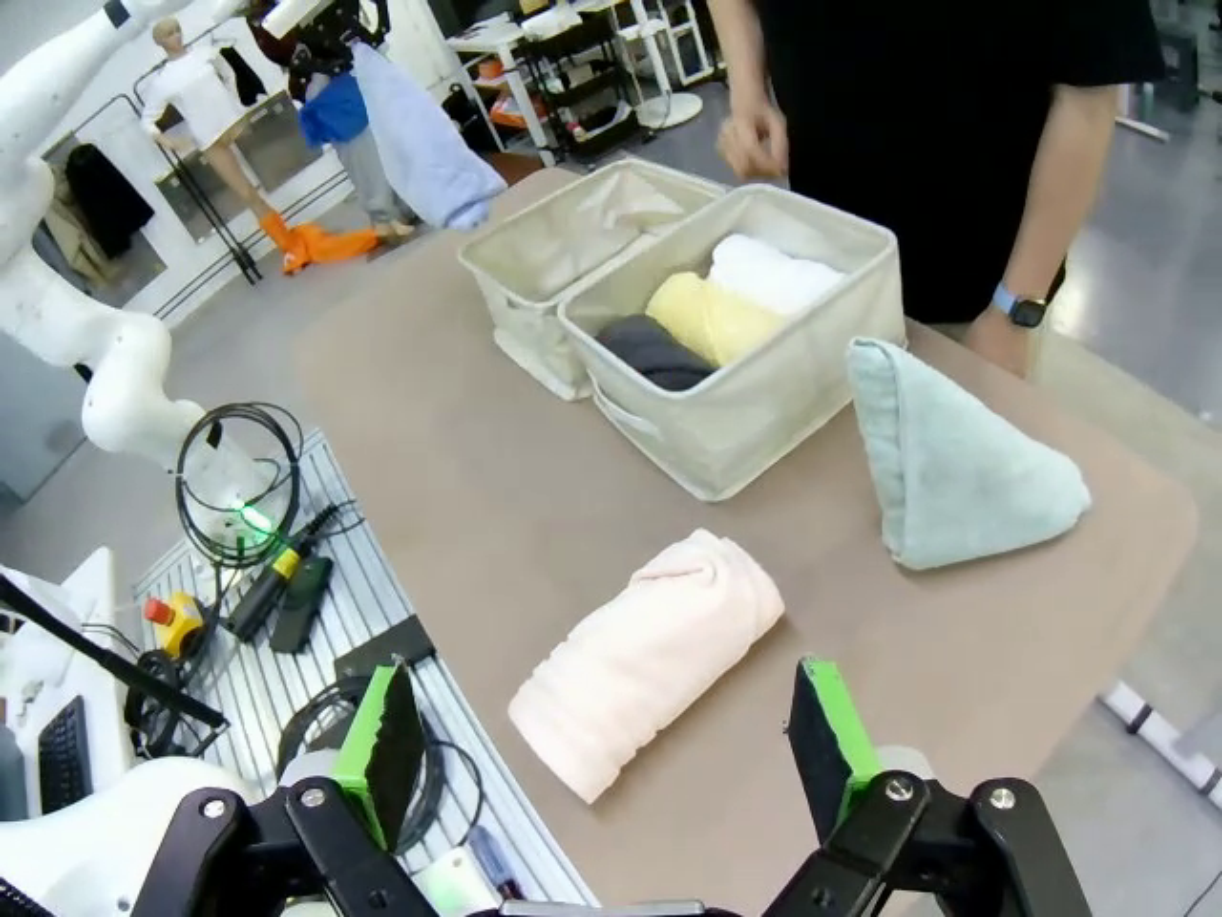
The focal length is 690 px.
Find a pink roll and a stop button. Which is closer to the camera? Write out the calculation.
Pink roll: at (650, 656), depth ~ 47.2 cm
Stop button: at (176, 623), depth ~ 88.7 cm
Depths: 47.2 < 88.7
Answer: pink roll
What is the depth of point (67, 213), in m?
2.948
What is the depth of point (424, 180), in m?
0.637
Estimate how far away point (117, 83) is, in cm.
274.7
